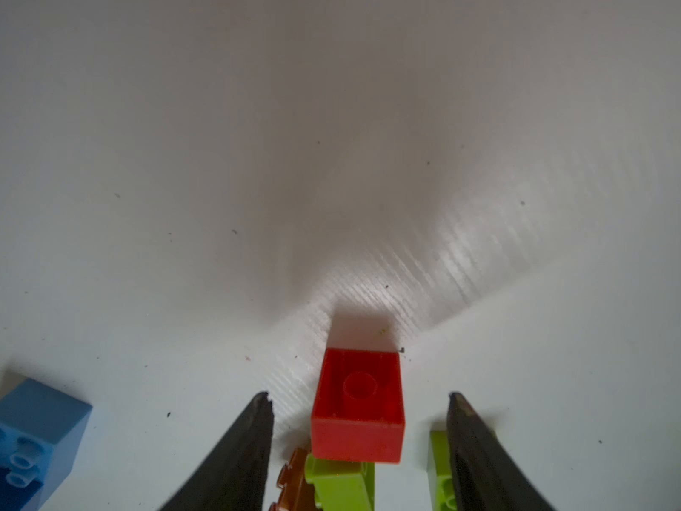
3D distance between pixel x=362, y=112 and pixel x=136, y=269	103 millimeters
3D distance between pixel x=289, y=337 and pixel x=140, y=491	136 millimeters
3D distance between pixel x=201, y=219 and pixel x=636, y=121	147 millimeters
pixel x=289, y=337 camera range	127 millimeters
